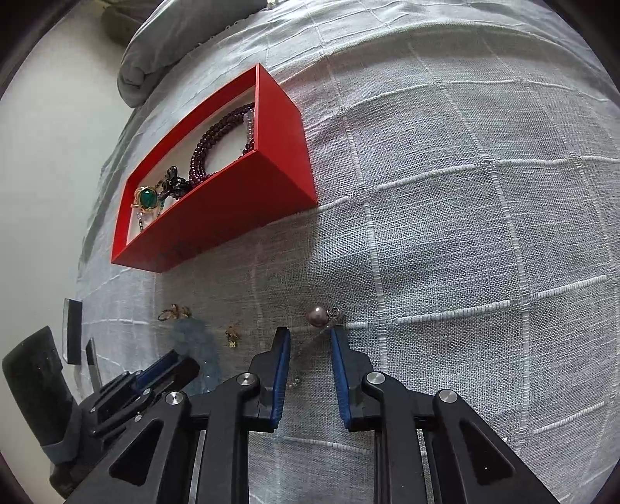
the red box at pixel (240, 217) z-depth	0.135m.
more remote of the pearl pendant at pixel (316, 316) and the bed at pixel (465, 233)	The pearl pendant.
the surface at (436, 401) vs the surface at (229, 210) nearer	The surface at (436, 401).
